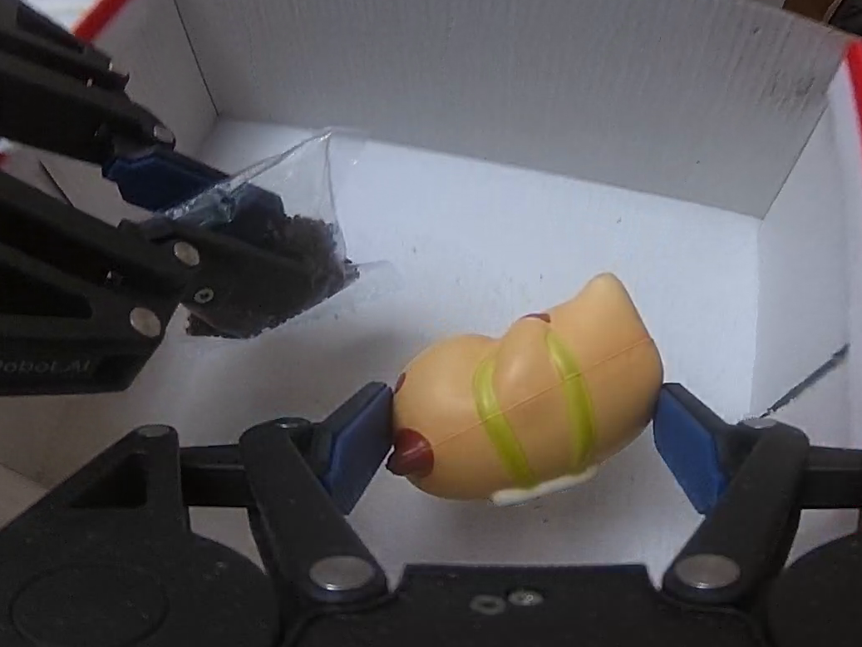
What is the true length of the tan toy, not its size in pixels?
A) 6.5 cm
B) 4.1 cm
A
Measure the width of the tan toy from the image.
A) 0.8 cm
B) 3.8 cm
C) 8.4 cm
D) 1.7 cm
B
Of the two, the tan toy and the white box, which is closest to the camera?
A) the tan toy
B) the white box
A
